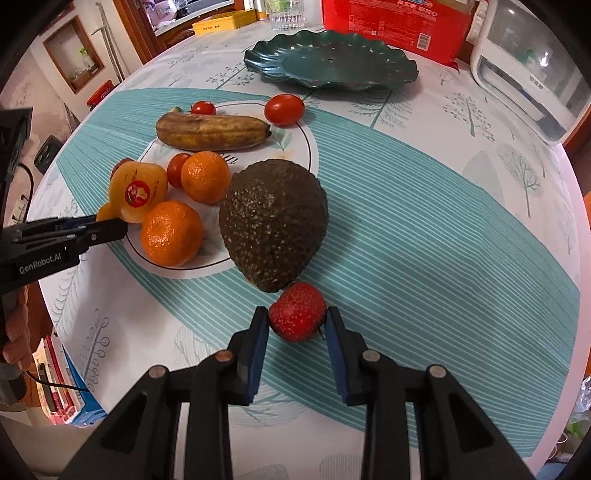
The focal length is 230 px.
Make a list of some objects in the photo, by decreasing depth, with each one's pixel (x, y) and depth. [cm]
1. red cherry tomato: [203, 107]; 18.4 cm
2. white plate: [296, 143]; 18.3 cm
3. red cherry tomato: [284, 109]; 17.0 cm
4. brown banana: [188, 132]; 16.1 cm
5. red cherry tomato: [175, 166]; 15.7 cm
6. yellow fruit with sticker: [136, 188]; 12.8 cm
7. dark avocado: [273, 213]; 9.9 cm

